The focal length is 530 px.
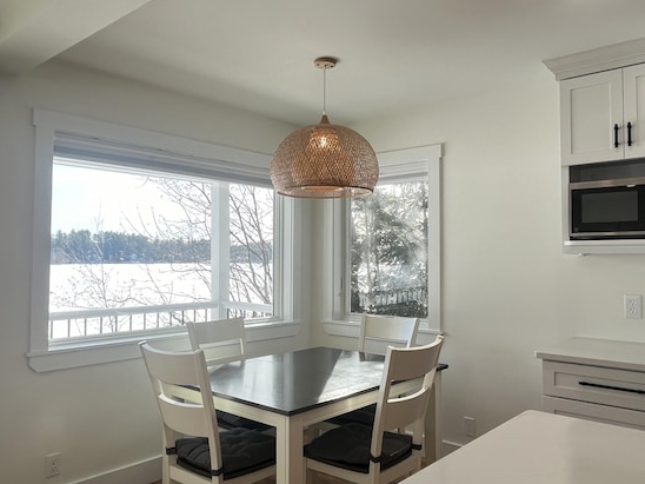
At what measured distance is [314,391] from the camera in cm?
229

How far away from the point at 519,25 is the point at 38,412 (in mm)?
2943

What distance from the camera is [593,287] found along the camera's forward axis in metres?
2.87

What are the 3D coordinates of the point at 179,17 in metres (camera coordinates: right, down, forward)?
(-0.61, -0.95, 2.29)

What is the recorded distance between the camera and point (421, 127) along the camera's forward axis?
11.9 ft

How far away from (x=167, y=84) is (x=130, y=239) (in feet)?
3.16

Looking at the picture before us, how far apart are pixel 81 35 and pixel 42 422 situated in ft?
6.15

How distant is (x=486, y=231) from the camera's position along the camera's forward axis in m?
3.30

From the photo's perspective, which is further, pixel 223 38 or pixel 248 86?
pixel 248 86

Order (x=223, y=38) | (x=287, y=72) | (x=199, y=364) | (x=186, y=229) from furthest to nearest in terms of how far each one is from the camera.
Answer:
(x=186, y=229)
(x=287, y=72)
(x=223, y=38)
(x=199, y=364)

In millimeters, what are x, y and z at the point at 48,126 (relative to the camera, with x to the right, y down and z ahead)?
(-1385, -585, 2768)

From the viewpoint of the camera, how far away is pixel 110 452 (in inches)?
118

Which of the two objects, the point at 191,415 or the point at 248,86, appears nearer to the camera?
the point at 191,415

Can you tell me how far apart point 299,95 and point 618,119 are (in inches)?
71.7

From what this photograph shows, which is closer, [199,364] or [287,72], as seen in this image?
[199,364]

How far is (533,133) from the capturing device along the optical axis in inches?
122

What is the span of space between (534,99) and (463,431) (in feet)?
6.85

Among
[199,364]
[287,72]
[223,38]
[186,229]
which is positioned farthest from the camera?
[186,229]

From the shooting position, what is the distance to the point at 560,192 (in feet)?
9.71

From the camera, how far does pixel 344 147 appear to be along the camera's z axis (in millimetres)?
2369

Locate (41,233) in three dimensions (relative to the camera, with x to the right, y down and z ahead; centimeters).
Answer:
(-141, -4, 275)

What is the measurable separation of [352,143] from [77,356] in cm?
183

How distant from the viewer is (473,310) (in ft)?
11.0
